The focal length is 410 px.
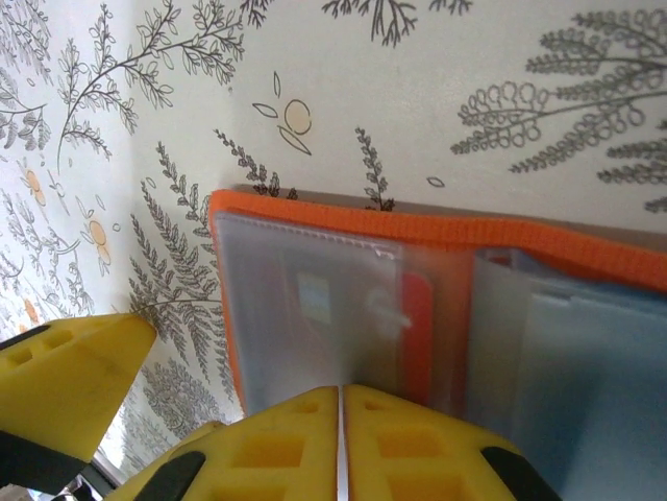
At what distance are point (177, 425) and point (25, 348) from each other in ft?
0.245

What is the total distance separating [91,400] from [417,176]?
0.508ft

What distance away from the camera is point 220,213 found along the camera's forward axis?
0.340ft

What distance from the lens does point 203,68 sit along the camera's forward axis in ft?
0.326

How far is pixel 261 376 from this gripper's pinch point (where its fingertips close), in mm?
33

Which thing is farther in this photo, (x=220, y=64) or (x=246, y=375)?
(x=246, y=375)

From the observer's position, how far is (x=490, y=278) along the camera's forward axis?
6.7 centimetres

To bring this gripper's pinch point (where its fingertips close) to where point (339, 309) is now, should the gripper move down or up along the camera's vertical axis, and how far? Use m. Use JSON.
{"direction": "up", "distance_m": 0.023}

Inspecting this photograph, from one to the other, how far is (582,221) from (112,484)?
0.392 m

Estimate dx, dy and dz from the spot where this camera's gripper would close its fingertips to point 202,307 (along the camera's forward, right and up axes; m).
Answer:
(0.046, -0.047, 0.016)

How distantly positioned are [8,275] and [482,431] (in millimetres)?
338

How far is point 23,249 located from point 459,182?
0.273m

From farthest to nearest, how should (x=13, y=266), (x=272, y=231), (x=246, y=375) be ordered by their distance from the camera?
(x=13, y=266), (x=246, y=375), (x=272, y=231)

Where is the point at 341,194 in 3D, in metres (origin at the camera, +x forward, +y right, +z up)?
(0.088, 0.001, 0.012)

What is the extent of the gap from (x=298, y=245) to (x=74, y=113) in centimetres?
11.5

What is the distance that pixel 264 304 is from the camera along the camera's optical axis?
0.340 ft

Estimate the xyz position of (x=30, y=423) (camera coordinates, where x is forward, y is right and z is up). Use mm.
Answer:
(144, -110, -62)

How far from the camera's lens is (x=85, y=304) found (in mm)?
210

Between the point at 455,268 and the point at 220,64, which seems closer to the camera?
the point at 455,268

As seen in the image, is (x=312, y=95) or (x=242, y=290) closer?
(x=312, y=95)

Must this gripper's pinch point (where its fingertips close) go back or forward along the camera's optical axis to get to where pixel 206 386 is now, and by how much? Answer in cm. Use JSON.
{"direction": "forward", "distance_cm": 6.5}

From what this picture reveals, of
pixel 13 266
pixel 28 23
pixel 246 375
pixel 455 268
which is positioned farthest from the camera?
pixel 13 266

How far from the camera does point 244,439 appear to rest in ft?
0.224

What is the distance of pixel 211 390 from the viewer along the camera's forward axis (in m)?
0.157

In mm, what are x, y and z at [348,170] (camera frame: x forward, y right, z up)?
(84, 2, 16)

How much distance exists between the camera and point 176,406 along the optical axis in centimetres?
18.4

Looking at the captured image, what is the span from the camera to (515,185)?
2.59 inches
